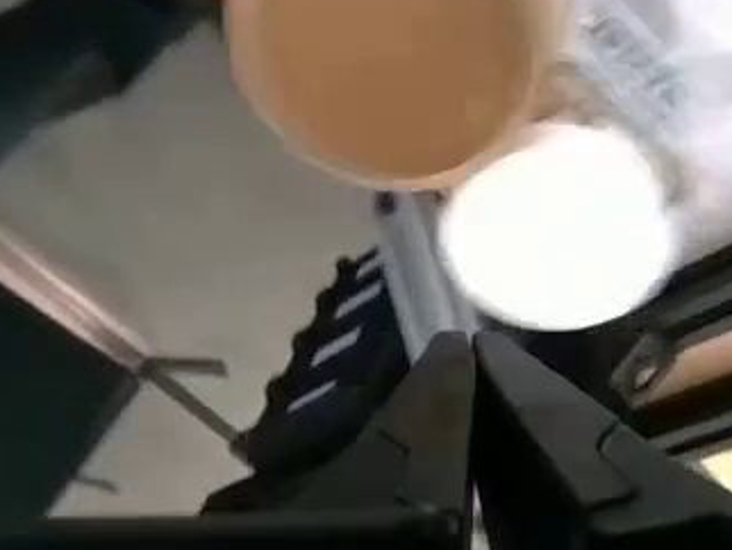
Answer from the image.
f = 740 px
What's the horizontal offset of the tan-topped jar at (x=398, y=19) from the tool tip in this view? Answer in m. Roughly is fine. Just the number. Positive means right.
=> -0.01
How far must you still advance to be level with the tan-topped jar at (x=398, y=19)? Answer in m. Roughly is fine. Just the number.
=> 0.04
